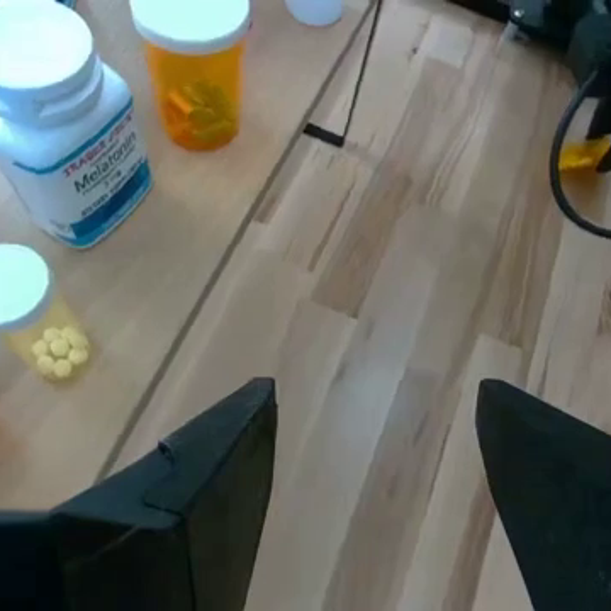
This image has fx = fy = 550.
> Seen from the camera, to align the gripper with the small white-capped bottle at (53, 121), should I move the small white-capped bottle at (53, 121) left or right?
A. left B. right
B. right
> If a hook dragged the small white-capped bottle at (53, 121) horizontally until it reached the nearer side edge of the picture, would it move right or left?
A. left B. right
A. left
> Turning the image 90 degrees clockwise, in which half would the white cap at (0, 289) land, bottom or top?
A. bottom B. top
B. top
